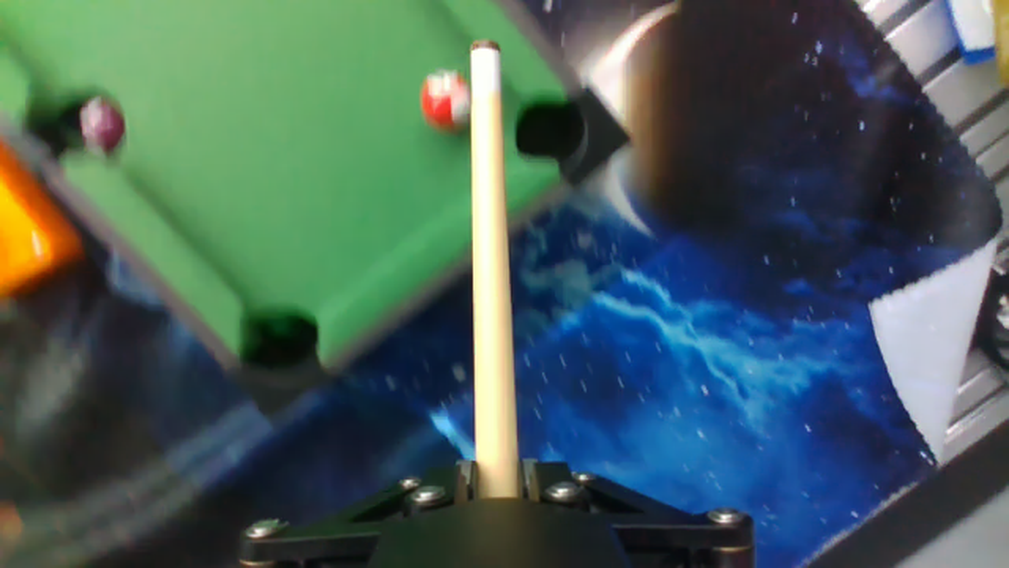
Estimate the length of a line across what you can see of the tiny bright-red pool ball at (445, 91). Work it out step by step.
Actual span ≈ 2.7 cm
Edge pixels: (445, 71), (445, 130)
Span in pixels = 130 − 71 = 59 px
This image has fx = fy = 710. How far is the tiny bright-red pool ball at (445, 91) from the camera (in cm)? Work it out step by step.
Distance = focal length × actual span ÷ span in pixels = 710 × 2.7 ÷ 59 = 32.5 cm
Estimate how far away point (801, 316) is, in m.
0.44
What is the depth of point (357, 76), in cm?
35.3
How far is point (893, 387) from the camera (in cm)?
45.2
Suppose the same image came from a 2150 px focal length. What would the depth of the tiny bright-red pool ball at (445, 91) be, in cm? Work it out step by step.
Distance = focal length × actual span ÷ span in pixels = 2150 × 2.7 ÷ 59 = 98.4 cm
